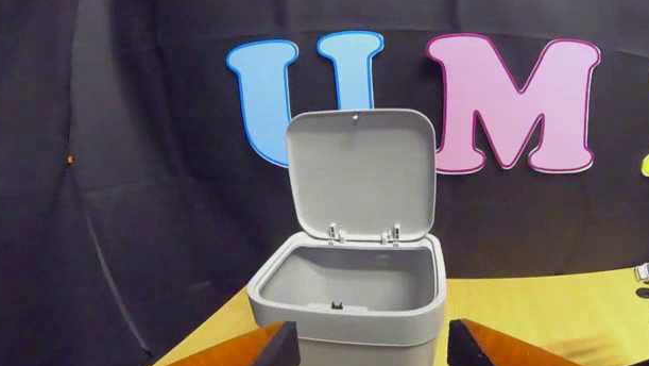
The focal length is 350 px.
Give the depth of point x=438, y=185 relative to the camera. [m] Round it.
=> Around 0.69 meters.
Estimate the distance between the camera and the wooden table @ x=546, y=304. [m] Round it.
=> Around 0.60 meters.
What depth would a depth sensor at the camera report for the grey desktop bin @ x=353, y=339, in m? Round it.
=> Around 0.30 meters.
